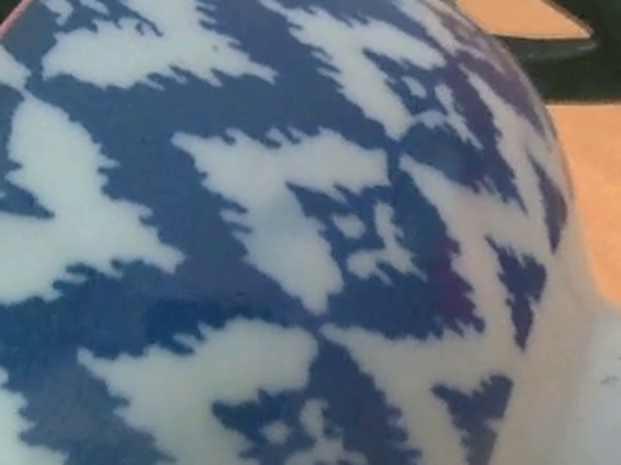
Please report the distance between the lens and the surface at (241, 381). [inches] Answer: Its depth is about 2.3 inches.
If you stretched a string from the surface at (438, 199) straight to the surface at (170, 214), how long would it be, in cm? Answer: It's about 2.3 centimetres.
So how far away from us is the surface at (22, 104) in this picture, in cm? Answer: About 6.1 centimetres from the camera.
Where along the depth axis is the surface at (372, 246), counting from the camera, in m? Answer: Close to 0.065 metres.
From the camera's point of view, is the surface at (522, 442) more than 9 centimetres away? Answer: no
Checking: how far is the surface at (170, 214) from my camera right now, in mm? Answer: I'd estimate 60 millimetres.
